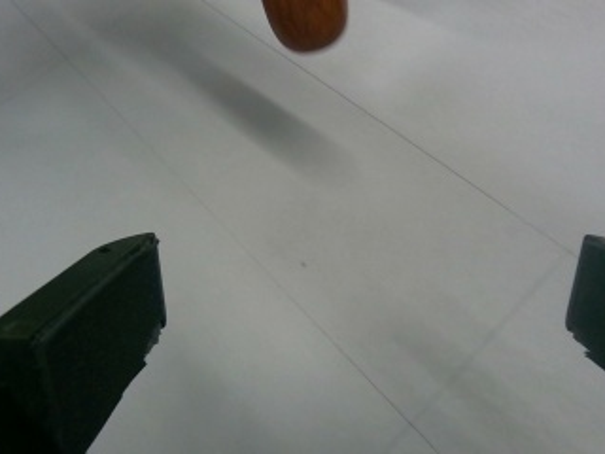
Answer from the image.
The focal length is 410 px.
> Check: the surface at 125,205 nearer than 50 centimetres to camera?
yes
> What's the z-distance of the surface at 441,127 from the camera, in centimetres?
approximately 19.7 centimetres
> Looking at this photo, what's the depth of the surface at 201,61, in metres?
approximately 0.256 metres
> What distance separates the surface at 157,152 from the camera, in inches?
approximately 9.1 inches
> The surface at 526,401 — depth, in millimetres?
approximately 142 millimetres
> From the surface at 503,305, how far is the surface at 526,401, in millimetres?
approximately 35 millimetres
